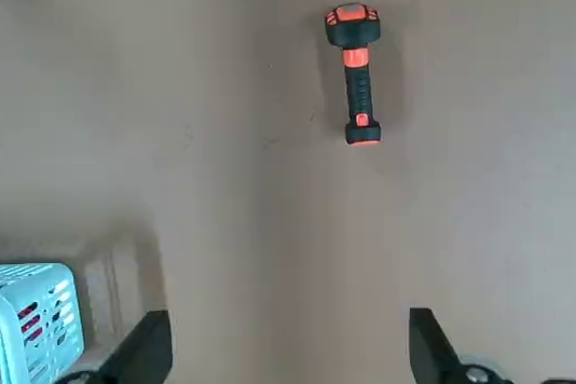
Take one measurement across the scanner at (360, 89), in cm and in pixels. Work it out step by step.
Actual size ≈ 18.6 cm
Endpoints: (349, 3), (367, 143)
Size in the image = √((367 - 349)² + (143 - 3)²) = 141 px
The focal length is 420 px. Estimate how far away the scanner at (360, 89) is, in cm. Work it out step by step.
Depth = focal length · actual size / size in the image = 420 · 18.6 / 141 = 55.4 cm
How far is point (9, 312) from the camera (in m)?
0.51
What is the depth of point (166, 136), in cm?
63.9
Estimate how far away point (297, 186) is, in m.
0.64
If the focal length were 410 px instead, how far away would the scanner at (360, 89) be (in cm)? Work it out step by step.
Depth = focal length · actual size / size in the image = 410 · 18.6 / 141 = 54.1 cm
